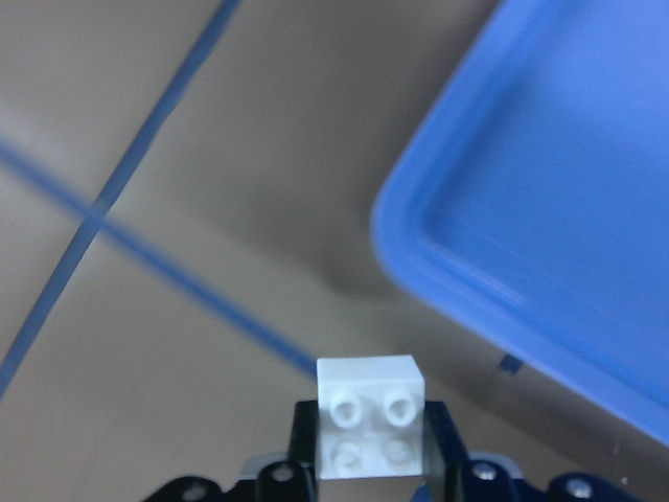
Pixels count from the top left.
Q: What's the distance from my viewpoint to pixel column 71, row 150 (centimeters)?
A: Roughly 24.8 cm
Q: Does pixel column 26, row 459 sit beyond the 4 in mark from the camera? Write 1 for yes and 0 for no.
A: 1
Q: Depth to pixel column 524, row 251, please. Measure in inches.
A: Roughly 9.1 in
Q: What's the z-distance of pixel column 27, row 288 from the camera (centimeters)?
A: Roughly 25.4 cm
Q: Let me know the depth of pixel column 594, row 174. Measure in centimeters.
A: Roughly 22.8 cm
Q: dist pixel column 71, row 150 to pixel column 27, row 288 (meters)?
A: Roughly 0.076 m
